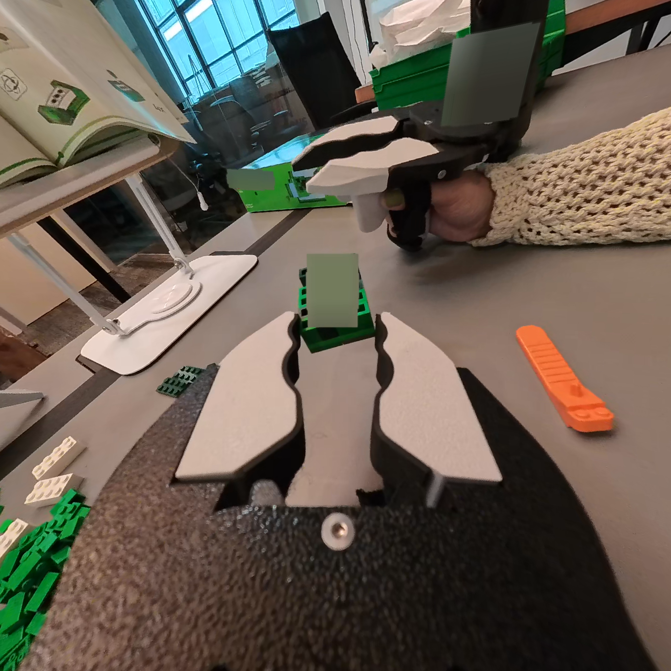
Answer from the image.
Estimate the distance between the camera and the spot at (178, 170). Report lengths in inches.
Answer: roughly 107.3 inches
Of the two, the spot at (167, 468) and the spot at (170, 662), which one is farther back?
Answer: the spot at (167, 468)
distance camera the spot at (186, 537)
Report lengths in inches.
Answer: roughly 1.9 inches
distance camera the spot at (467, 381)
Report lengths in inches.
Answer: roughly 3.5 inches
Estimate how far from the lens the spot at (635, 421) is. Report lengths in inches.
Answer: roughly 5.3 inches
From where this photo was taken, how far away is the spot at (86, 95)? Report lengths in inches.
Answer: roughly 9.7 inches
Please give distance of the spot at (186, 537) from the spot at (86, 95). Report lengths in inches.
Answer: roughly 14.5 inches
